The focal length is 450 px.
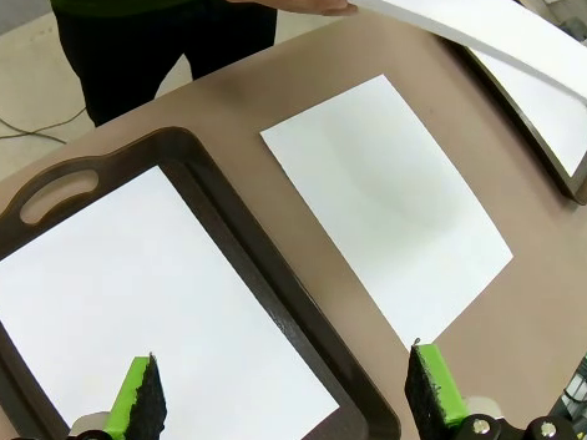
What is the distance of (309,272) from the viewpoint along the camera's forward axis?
0.453 m

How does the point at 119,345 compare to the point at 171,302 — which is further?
the point at 171,302

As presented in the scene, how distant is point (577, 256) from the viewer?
0.600 meters

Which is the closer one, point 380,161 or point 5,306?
point 5,306

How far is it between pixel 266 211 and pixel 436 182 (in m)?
0.227

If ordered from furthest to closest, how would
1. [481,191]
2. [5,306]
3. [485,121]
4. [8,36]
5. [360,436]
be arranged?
[8,36]
[485,121]
[481,191]
[360,436]
[5,306]

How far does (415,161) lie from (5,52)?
1.491 metres

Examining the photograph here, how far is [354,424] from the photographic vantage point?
412 mm

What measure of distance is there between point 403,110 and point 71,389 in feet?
1.630

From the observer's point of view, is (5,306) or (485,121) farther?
(485,121)

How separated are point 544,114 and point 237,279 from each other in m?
0.588

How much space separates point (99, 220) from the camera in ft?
1.296

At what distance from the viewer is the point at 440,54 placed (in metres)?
0.632

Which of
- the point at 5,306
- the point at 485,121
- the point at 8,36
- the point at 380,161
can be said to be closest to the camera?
the point at 5,306

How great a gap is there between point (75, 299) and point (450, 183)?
0.451 metres

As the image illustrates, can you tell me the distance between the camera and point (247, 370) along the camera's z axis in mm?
397

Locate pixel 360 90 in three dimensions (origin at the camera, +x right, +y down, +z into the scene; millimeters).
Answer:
(87, -164, 554)

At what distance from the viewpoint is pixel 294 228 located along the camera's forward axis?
1.520 feet

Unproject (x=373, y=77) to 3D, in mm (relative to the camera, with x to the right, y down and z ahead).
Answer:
(106, -186, 569)

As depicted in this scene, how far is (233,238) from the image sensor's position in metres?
0.432

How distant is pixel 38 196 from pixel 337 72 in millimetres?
381

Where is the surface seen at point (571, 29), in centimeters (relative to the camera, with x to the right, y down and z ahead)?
(135.6, -91.0, 175.7)

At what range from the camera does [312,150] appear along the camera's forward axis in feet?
1.641
